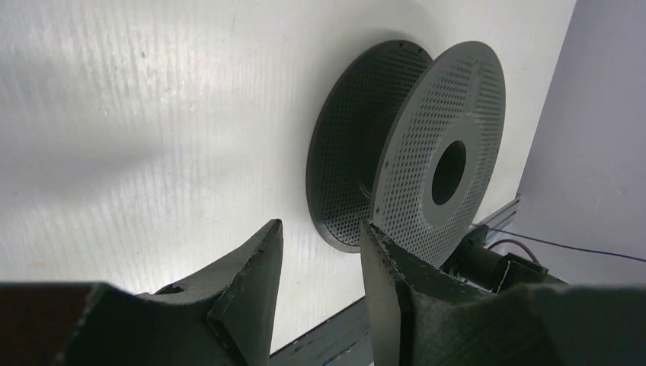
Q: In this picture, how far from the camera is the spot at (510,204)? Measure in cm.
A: 69.9
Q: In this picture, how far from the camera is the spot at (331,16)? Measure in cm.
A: 22.0
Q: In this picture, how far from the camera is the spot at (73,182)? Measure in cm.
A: 14.6
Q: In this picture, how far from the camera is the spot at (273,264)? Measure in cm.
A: 11.6
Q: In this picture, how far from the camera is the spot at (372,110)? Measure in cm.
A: 27.0
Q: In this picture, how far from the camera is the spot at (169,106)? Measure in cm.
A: 16.5
